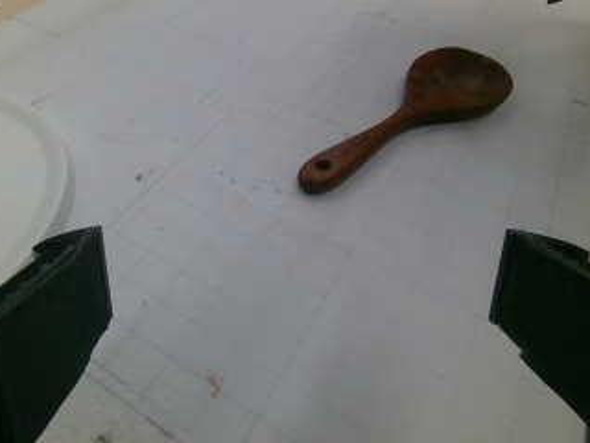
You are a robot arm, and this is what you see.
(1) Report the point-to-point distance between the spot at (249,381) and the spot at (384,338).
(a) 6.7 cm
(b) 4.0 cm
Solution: (a) 6.7 cm
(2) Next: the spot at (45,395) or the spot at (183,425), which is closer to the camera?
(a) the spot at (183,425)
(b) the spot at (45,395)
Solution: (b) the spot at (45,395)
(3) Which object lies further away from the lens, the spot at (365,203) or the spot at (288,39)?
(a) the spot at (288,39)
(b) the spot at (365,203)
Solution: (a) the spot at (288,39)
